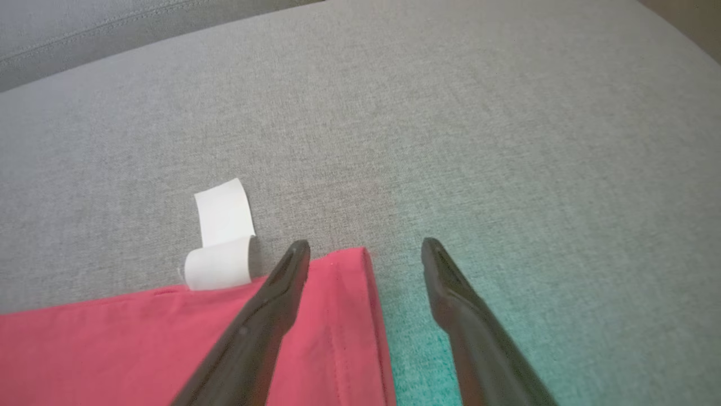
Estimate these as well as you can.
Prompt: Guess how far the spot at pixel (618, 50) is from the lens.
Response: 0.190 meters

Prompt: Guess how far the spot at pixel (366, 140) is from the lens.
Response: 0.156 meters

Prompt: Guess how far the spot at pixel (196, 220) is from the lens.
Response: 0.139 meters

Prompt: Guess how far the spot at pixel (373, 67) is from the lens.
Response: 0.185 meters

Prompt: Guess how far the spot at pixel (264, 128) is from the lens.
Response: 0.164 meters

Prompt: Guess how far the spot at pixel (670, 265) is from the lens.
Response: 0.123 meters

